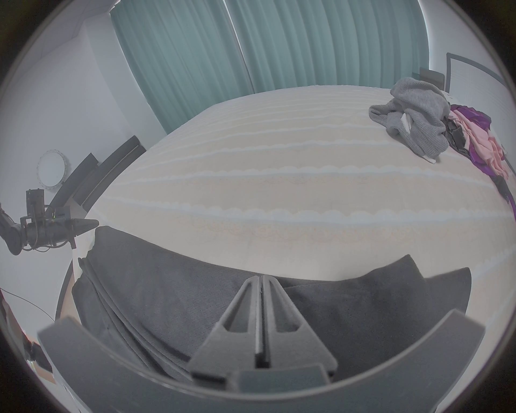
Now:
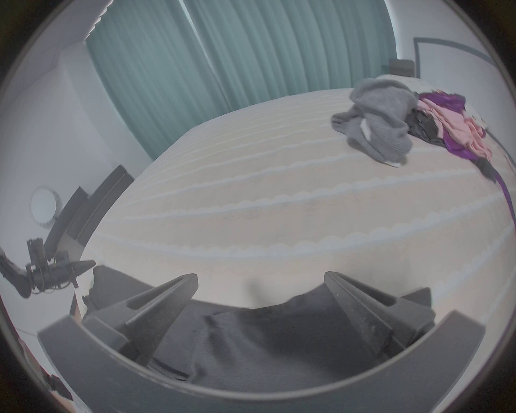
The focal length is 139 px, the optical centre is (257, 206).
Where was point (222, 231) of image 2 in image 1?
[264, 193]
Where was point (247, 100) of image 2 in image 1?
[273, 86]
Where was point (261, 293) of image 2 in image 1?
[318, 261]
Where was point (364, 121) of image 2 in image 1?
[404, 115]
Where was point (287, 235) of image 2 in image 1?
[342, 203]
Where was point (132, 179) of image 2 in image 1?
[145, 149]
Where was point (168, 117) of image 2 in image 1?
[189, 94]
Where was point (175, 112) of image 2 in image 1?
[197, 89]
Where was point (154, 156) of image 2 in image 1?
[170, 130]
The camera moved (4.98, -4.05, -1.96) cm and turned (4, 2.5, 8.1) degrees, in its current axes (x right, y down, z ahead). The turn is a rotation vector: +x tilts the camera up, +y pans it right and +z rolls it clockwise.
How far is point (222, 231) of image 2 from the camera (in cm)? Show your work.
In image 1: (264, 193)
Lens distortion: small
Without the rotation = (264, 193) rotated by (-4, -2.5, -8.1) degrees = (257, 202)
Shift in x = 257 - 222 = 35 px
Pixels from centre = 257 - 257 = 0 px
Depth = (focal length × move right - pixels from centre × move ahead) / shift = (139 × 4.98 - 0 × (-1.96)) / 35 = (692.22 - 0) / 35 = 692.22 / 35 = 19.8 cm
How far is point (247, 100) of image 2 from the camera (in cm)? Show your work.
In image 1: (273, 86)
Lens distortion: too large to triangulate
Depth ≈ 117.1 cm
